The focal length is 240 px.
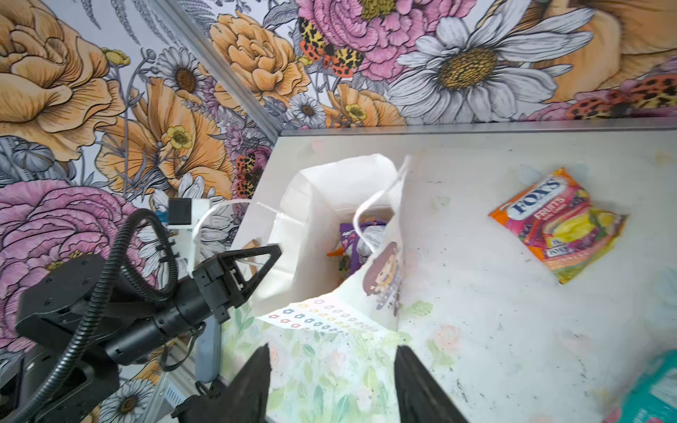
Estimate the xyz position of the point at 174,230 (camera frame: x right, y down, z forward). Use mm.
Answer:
(-191, 7, 288)

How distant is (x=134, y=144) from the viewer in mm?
568

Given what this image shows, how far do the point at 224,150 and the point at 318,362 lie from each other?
0.642 m

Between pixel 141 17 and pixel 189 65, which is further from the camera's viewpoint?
pixel 189 65

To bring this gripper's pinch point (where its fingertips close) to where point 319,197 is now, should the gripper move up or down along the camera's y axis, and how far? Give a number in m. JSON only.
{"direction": "up", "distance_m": 0.090}

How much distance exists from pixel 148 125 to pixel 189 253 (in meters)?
0.489

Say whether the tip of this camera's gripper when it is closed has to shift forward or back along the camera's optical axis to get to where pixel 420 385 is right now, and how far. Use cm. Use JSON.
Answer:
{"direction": "back", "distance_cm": 2.5}

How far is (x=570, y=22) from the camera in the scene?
0.355m

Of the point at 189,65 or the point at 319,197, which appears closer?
the point at 319,197

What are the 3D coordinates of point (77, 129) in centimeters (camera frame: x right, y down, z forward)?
(-52.1, -18.4, 48.8)

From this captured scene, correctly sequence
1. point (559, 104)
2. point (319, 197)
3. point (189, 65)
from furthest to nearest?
1. point (189, 65)
2. point (559, 104)
3. point (319, 197)

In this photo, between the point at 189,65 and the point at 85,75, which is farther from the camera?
the point at 189,65

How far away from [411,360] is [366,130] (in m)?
0.701

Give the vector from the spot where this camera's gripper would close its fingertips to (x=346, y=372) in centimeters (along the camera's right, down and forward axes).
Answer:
(3.1, 23.1, 38.9)

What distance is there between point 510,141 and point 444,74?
0.192 metres

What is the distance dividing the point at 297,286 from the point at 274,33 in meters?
0.546

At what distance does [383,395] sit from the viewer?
1.446 feet

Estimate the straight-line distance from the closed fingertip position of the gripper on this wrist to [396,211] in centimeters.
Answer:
21.2

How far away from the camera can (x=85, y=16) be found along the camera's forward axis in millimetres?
475

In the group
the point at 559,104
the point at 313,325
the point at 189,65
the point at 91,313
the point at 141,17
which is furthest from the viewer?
the point at 189,65

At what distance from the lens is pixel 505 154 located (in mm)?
497

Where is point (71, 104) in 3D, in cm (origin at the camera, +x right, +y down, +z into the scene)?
(-52.1, -22.7, 47.5)

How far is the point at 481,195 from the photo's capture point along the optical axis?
48.8cm

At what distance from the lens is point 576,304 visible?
370 mm

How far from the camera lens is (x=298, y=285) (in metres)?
0.358

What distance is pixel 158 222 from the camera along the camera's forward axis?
262mm

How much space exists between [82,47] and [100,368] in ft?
1.934
